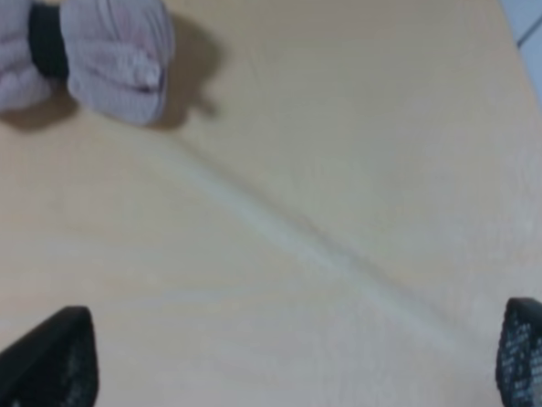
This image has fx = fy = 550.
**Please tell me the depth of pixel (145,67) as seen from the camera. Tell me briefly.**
About 42.9 centimeters.

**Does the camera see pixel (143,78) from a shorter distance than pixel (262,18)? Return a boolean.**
true

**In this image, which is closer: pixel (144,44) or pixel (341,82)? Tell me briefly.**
Should be pixel (144,44).

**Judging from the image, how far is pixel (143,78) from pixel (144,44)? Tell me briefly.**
Approximately 2.5 centimeters.

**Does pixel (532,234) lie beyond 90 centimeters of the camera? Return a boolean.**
false

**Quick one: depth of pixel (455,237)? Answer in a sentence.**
It's 46.4 centimeters away.

